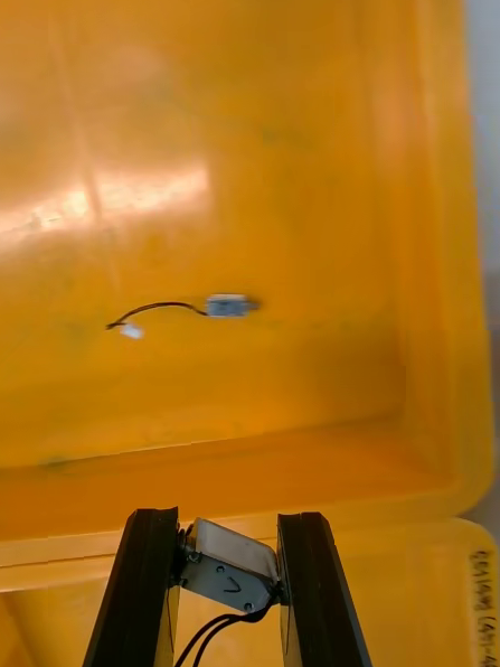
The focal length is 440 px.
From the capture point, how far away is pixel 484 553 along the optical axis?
0.694 feet

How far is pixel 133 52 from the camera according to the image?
212 millimetres

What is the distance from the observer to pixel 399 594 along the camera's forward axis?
0.304 m

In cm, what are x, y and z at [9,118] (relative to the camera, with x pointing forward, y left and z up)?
(22.3, 12.8, 11.4)

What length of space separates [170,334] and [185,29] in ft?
0.518

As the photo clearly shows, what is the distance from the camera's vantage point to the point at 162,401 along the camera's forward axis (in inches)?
10.59

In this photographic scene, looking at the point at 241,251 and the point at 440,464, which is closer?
the point at 440,464

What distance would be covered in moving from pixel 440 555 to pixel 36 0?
0.338 metres

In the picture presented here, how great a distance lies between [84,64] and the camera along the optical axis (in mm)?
214

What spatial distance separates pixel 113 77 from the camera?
0.216 m

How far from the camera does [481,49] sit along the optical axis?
209mm

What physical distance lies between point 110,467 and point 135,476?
23 mm

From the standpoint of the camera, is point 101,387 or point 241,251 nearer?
point 241,251

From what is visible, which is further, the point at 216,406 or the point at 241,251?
the point at 216,406

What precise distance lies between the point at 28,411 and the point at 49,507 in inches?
2.48

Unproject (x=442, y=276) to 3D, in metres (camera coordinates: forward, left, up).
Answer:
(0.175, -0.076, 0.022)

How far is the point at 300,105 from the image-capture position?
0.217 m

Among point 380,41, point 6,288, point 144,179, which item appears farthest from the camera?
point 6,288

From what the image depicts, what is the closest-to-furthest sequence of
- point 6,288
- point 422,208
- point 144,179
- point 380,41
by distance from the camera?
point 422,208 → point 380,41 → point 144,179 → point 6,288

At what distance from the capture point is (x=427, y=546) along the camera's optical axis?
0.697 feet

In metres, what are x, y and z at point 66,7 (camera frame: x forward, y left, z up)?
(0.207, 0.091, 0.162)

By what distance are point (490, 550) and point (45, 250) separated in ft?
0.901

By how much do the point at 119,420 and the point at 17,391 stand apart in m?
0.067
